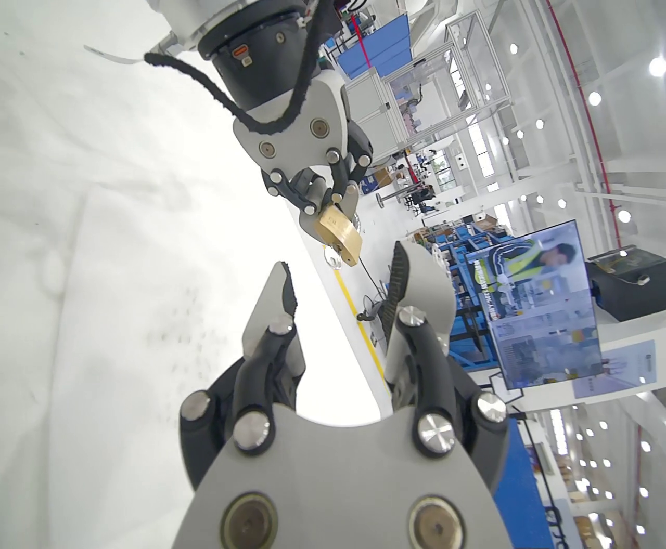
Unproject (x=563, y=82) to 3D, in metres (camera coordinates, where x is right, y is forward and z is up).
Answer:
(4.738, 4.860, 3.785)

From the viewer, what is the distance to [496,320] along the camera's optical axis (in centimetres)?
201.7

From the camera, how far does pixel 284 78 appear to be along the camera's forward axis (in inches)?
6.44

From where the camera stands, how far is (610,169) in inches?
191.24

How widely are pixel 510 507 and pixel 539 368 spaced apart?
55.15 inches

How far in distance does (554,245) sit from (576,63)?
230.13 inches

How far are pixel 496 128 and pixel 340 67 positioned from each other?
444.7cm

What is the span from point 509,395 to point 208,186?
10.854 ft

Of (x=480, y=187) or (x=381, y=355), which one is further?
(x=480, y=187)

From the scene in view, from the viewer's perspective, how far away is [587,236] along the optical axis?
18.777 feet

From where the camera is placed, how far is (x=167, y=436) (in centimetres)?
22.0

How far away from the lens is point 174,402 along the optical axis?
9.24 inches

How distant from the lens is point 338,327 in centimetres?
56.9

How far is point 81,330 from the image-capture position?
0.191 meters

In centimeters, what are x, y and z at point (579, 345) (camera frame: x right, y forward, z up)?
(186.1, 182.4, -65.9)

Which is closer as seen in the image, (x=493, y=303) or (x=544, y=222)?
(x=493, y=303)

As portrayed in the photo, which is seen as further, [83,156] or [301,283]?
[301,283]

